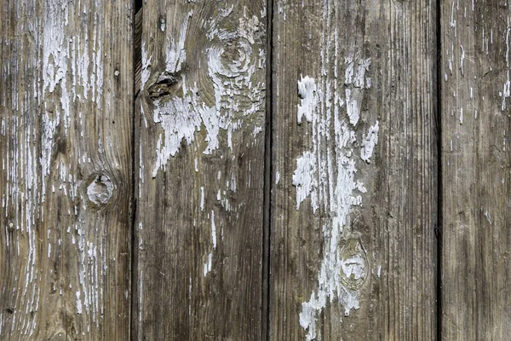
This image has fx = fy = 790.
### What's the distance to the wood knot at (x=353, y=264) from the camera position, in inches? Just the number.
26.3

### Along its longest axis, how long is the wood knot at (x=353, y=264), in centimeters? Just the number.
4.4

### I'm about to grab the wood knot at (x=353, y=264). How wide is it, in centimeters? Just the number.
2.3

